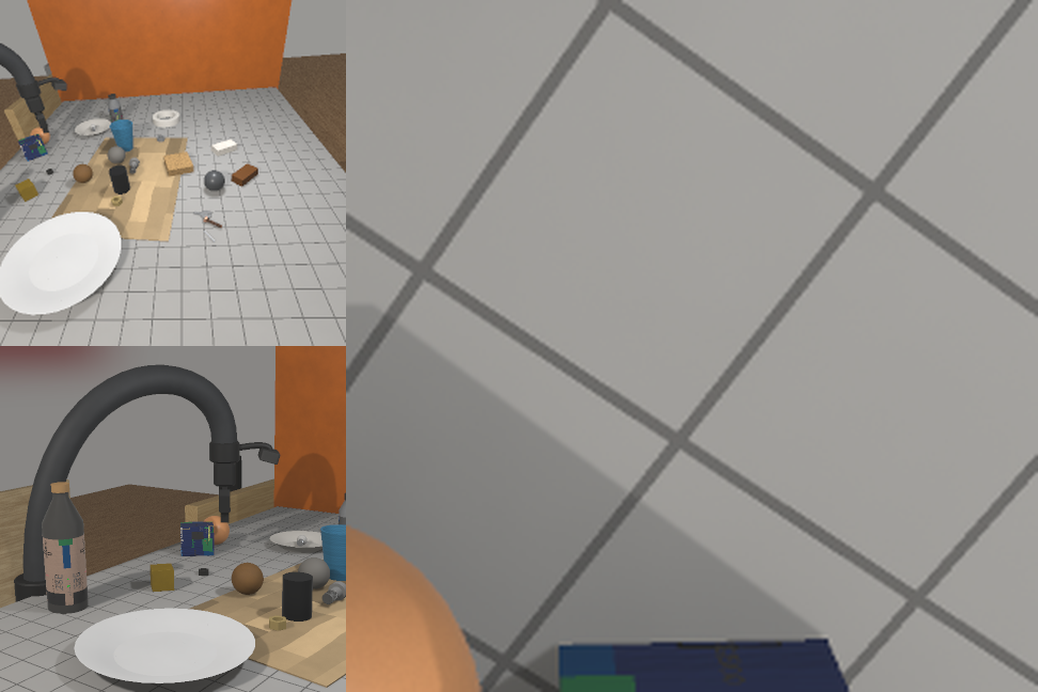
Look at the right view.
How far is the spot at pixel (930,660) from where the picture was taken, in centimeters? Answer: 23.0 centimeters, roughly.
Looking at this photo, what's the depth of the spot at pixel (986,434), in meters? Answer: Close to 0.218 meters.
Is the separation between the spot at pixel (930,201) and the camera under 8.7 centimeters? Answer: no
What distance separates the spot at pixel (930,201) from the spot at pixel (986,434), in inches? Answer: About 1.6 inches.
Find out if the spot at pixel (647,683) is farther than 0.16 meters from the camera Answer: yes
